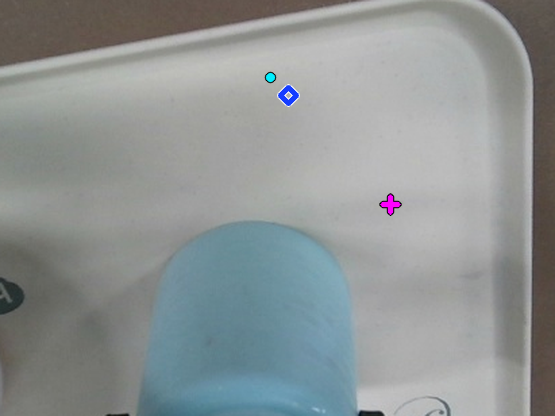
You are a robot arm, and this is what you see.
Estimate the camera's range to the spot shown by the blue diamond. The spot shown by the blue diamond sits about 0.176 m away.
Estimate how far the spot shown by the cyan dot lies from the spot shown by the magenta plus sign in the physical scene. 0.061 m or so.
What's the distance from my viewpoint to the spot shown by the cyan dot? Its depth is about 0.174 m.
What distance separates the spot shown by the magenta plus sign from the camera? About 0.189 m from the camera.
